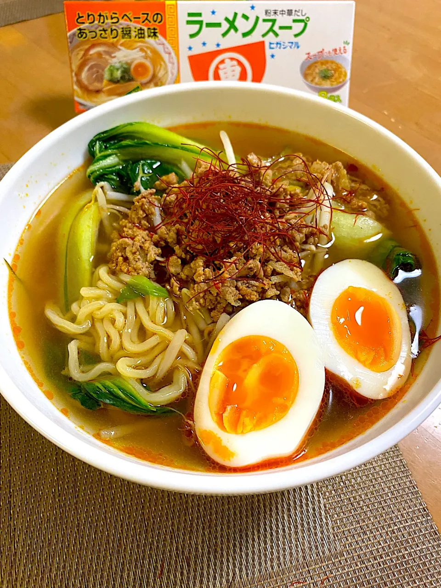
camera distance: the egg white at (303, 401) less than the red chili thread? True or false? True.
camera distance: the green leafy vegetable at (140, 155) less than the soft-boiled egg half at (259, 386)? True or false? False.
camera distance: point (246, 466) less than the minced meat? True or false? True.
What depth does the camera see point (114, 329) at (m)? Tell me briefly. 0.223 metres.
